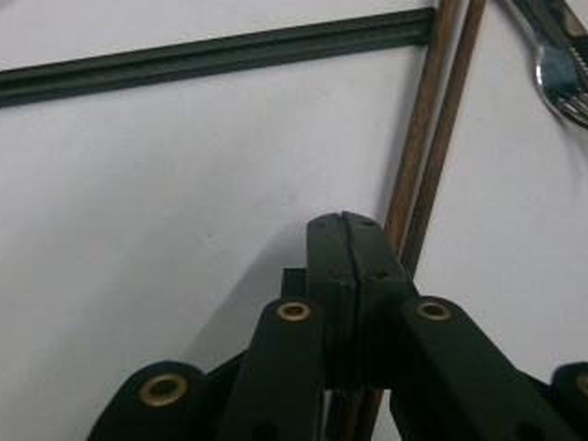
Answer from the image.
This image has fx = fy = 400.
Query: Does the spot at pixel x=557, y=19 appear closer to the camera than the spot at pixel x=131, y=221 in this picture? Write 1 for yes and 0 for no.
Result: 0
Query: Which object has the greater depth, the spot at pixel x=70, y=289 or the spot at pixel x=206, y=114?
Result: spot at pixel x=206, y=114
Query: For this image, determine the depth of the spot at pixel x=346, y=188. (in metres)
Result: 0.13
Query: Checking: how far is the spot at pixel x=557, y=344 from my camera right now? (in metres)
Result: 0.12
